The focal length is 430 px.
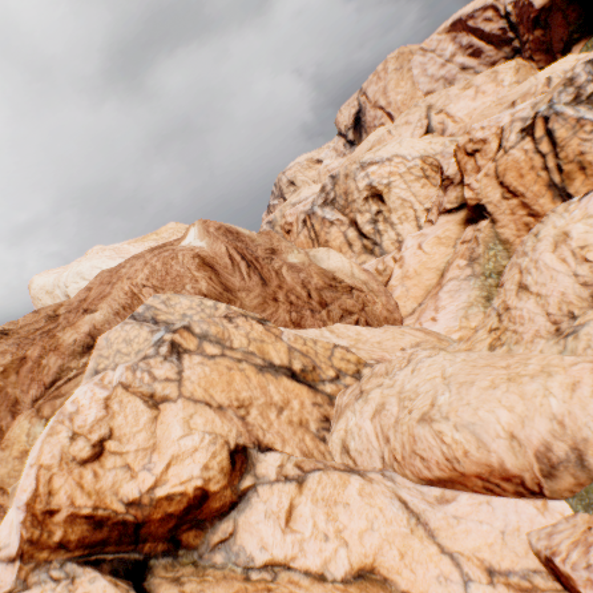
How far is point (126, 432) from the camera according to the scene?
9.48m

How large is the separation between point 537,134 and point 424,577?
23980 mm

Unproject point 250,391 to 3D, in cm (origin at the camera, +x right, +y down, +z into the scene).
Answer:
(-128, 252, 1141)

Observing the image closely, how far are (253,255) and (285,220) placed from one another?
38.9 m

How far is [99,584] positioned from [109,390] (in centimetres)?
420

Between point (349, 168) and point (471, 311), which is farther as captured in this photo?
point (349, 168)

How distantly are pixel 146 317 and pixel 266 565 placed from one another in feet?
26.1

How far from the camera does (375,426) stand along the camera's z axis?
34.5 ft

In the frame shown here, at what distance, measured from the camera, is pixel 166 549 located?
9.02 meters

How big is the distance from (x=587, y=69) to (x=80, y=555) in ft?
97.8

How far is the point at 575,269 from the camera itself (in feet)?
32.1

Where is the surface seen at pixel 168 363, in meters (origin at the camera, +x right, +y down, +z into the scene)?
(-3.41, 1.74, 10.96)

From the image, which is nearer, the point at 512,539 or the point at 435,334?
the point at 512,539

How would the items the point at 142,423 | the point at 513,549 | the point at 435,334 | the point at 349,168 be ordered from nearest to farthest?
the point at 513,549 → the point at 142,423 → the point at 435,334 → the point at 349,168

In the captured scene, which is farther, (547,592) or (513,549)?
(513,549)

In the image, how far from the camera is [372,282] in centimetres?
2708

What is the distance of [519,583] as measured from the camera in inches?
290

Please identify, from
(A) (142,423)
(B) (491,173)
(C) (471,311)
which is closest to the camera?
(A) (142,423)

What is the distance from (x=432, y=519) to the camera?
830 cm

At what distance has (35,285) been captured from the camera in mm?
32624

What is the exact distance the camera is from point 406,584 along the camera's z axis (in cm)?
773

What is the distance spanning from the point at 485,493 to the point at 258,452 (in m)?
4.62

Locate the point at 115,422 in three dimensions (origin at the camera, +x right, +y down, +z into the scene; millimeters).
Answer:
(-4225, 2887, 9561)
